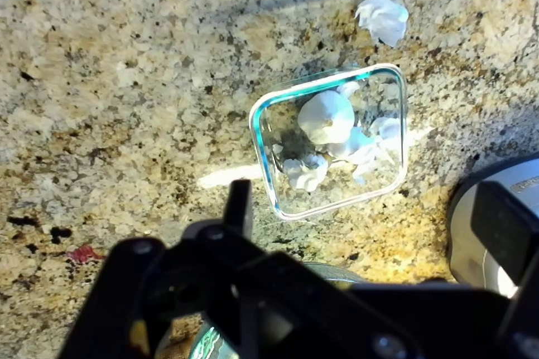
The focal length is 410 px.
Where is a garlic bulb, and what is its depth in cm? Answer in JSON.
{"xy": [326, 115], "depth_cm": 43.3}
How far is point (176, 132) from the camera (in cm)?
45.2
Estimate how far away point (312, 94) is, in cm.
46.6
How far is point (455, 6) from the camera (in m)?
0.45
